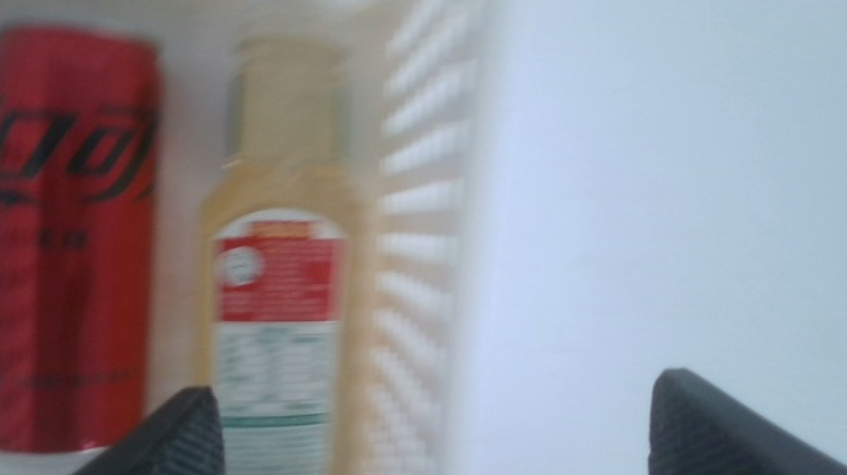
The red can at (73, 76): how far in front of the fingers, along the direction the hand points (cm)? 12.9 centimeters
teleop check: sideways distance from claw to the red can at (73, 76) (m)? Left by 0.113 meters
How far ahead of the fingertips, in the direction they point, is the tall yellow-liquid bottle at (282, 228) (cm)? 11.8 centimeters
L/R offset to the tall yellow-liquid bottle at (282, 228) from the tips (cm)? Left by 4.8 centimeters
